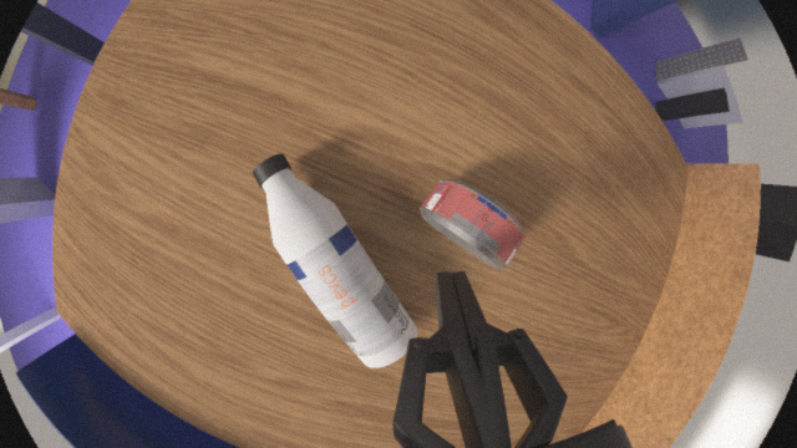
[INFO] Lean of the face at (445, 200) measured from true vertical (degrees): 29
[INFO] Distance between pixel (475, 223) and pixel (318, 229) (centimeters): 11
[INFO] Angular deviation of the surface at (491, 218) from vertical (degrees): 77
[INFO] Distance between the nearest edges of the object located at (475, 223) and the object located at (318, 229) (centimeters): 5
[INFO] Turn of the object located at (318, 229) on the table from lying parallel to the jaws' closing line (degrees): 60
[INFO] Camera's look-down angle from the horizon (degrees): 79
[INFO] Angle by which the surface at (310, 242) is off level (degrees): 7
